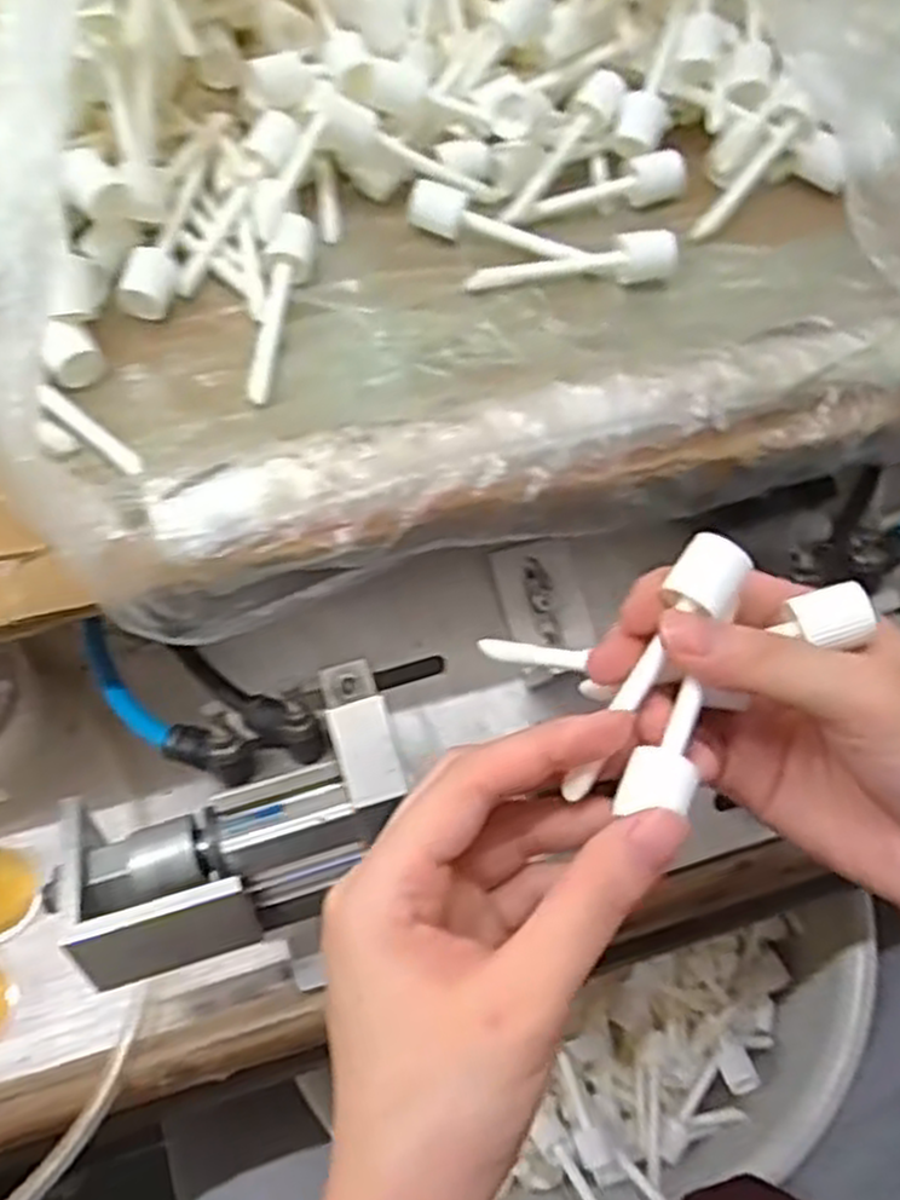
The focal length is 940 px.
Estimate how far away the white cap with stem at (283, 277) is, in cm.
35.3
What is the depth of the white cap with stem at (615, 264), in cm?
36.9
